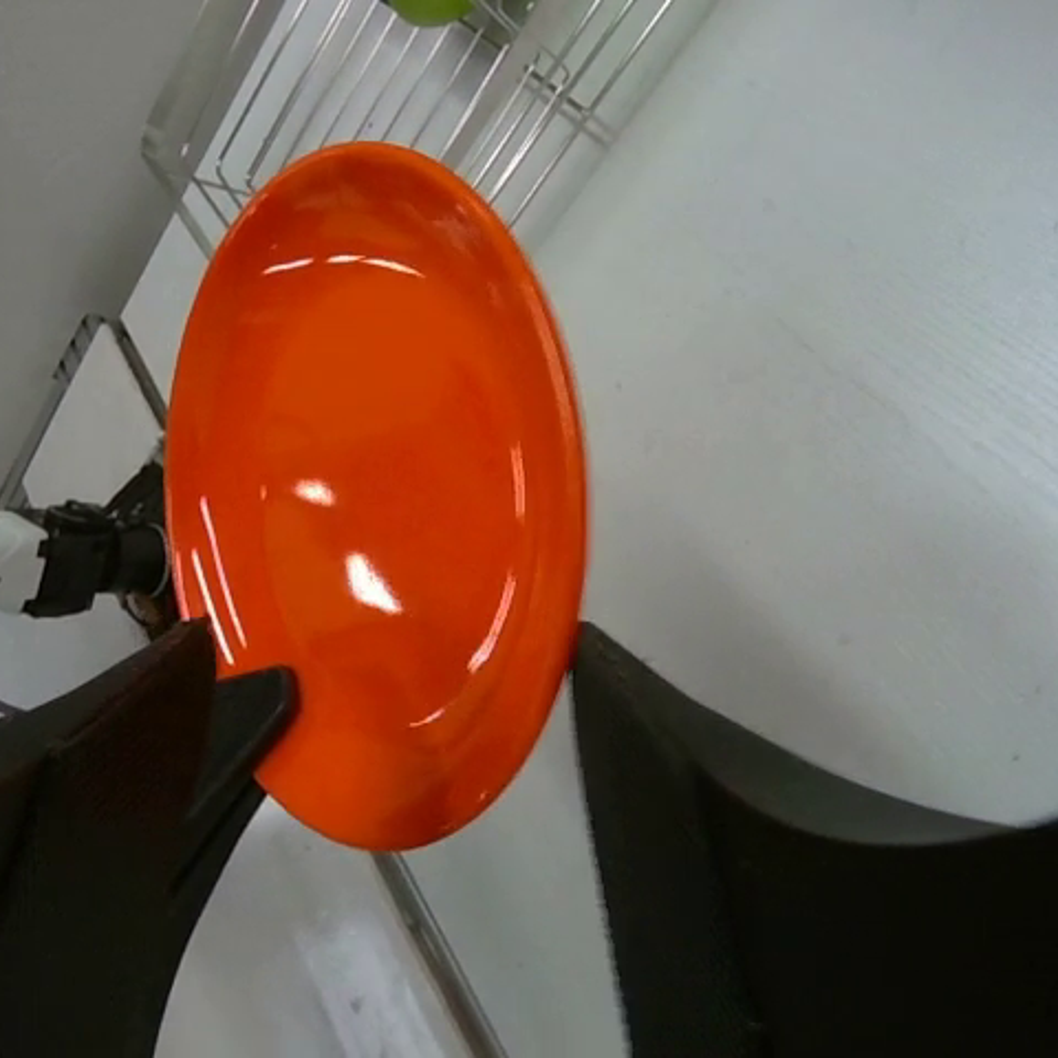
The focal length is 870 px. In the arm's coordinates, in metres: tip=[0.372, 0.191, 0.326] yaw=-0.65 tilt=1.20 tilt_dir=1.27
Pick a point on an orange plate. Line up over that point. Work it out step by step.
Orange plate: pixel (375, 450)
Spot straight below the gripper: (494, 646)
Error right in the picture ≈ -0.032 m
Error up in the picture ≈ 0.045 m
Picture right, in the arm's axes = (cos(yaw), sin(yaw)) = (cos(-0.65), sin(-0.65)) = (0.796, -0.605)
Picture up, in the arm's axes = (-sin(yaw), cos(yaw)) = (0.605, 0.796)
Move = error right × picture right + error up × picture up = -0.032 × (0.796, -0.605) + 0.045 × (0.605, 0.796) = (0.002, 0.055) m
New position = tip + move = (0.372, 0.191) + (0.002, 0.055) = (0.374, 0.246) m
Length of the move = √(0.002² + 0.055²) = 0.055 m
Lined up already (within 0.02 m)? 0.055 ≥ 0.02, so no
